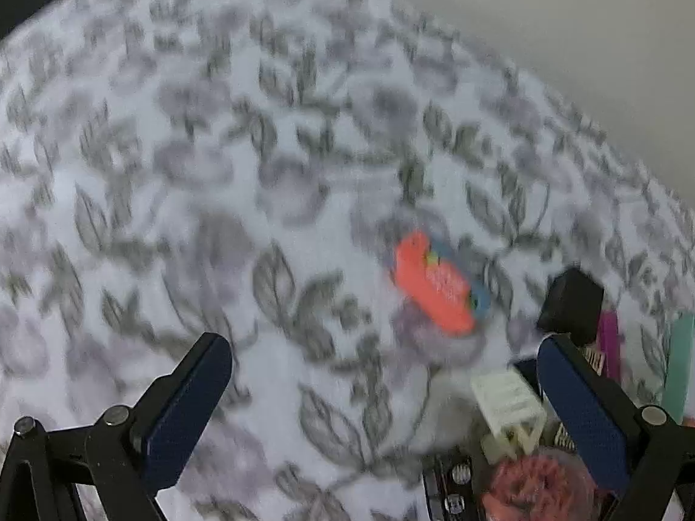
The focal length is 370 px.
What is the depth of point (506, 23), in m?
0.374
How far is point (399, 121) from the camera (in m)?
0.305
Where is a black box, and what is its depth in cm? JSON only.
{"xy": [572, 306], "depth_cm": 23.2}
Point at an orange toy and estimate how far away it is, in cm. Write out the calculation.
Position in the image: (435, 285)
Edge pixels: (398, 243), (477, 323)
Apparent size = sqrt((477 - 398)^2 + (323 - 243)^2) = 112 px
True size: about 7.0 cm
Distance = focal length * true size / apparent size = 370 * 7.0 / 112 = 23.1 cm
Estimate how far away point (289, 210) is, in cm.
24.5
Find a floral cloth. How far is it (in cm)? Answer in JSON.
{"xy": [202, 179], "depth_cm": 24.0}
